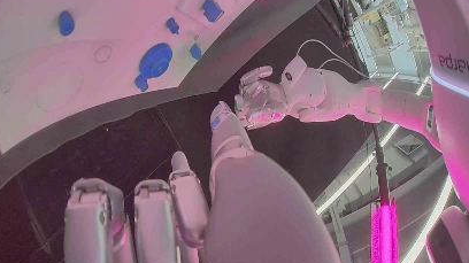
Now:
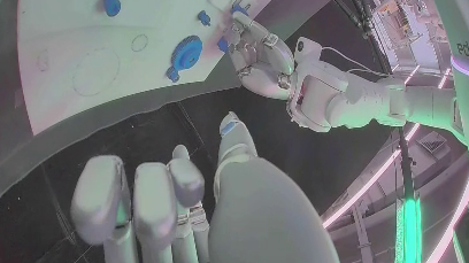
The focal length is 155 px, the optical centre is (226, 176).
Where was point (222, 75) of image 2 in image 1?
[196, 81]
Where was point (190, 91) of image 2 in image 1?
[162, 97]
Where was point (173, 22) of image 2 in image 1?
[138, 31]
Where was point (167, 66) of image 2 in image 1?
[134, 74]
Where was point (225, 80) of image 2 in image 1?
[200, 86]
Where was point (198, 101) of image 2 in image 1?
[174, 104]
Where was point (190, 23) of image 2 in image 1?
[157, 31]
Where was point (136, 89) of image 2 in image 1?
[103, 99]
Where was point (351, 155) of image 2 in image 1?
[327, 158]
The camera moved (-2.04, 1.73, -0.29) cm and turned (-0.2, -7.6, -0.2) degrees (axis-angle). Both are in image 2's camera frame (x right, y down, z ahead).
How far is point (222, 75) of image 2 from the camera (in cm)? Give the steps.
Same point in image 1: (196, 81)
Lens distortion: too large to triangulate
Depth ≈ 46.9 cm
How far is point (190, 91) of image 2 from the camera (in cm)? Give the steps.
Same point in image 1: (162, 97)
Lens distortion: too large to triangulate
Depth ≈ 40.4 cm
